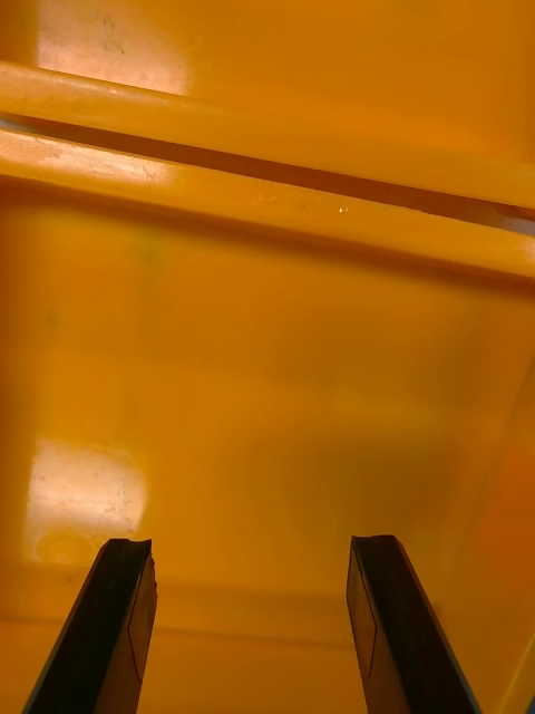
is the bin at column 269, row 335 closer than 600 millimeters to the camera yes
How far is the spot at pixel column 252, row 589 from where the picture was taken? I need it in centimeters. The spot at pixel column 252, row 589 is at a depth of 29 centimeters.
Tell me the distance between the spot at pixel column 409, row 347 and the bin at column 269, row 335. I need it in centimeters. The real-world distance between the spot at pixel column 409, row 347 and the bin at column 269, row 335 is approximately 8 centimeters.
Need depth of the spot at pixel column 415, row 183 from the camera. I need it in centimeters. The spot at pixel column 415, row 183 sits 16 centimeters from the camera.
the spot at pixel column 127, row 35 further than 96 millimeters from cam yes
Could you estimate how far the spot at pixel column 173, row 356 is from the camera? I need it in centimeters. The spot at pixel column 173, row 356 lies at roughly 24 centimeters from the camera.
